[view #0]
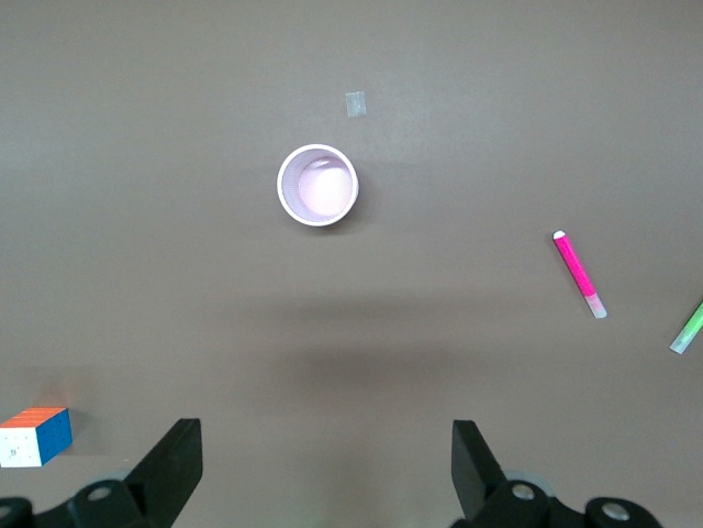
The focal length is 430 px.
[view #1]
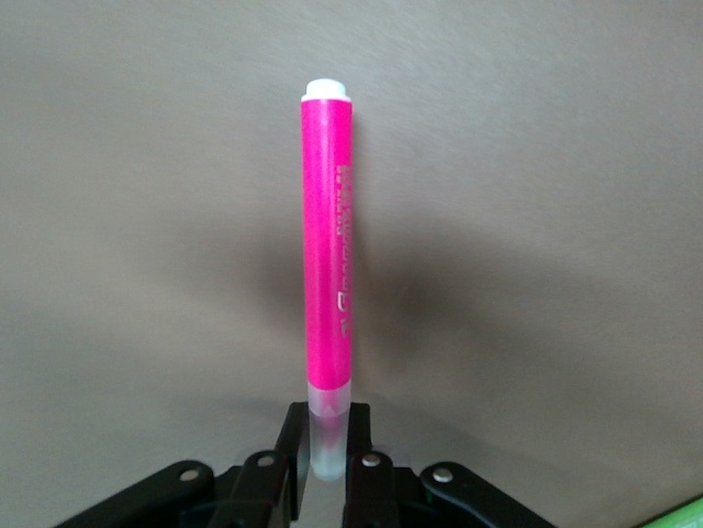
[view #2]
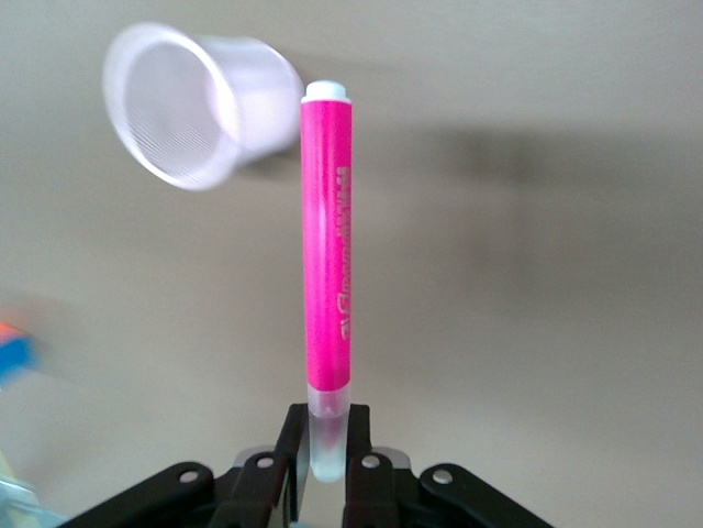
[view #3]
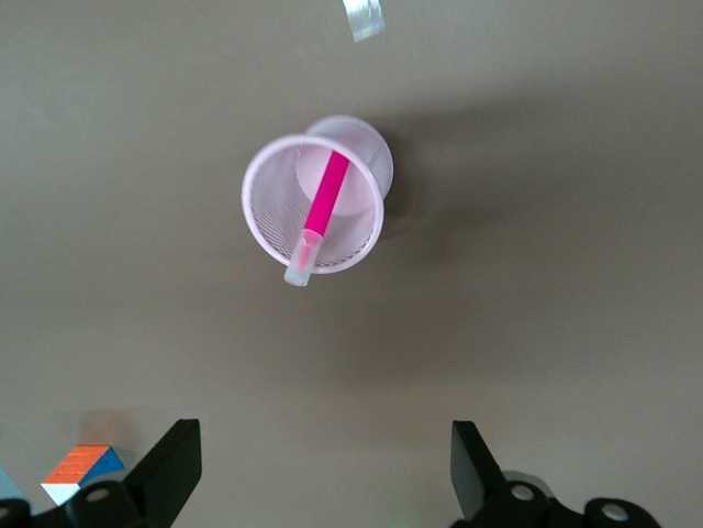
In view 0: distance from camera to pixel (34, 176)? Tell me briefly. The picture puts pixel (34, 176) at a depth of 59.1 centimetres.
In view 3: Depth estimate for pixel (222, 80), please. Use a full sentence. From where the picture was taken, pixel (222, 80) is about 33.1 centimetres away.
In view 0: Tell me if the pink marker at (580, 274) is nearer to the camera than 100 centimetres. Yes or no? Yes
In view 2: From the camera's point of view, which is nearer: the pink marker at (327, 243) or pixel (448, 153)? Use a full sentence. Between the pink marker at (327, 243) and pixel (448, 153), the lens is nearest to the pink marker at (327, 243).
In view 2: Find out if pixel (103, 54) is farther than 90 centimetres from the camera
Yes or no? No
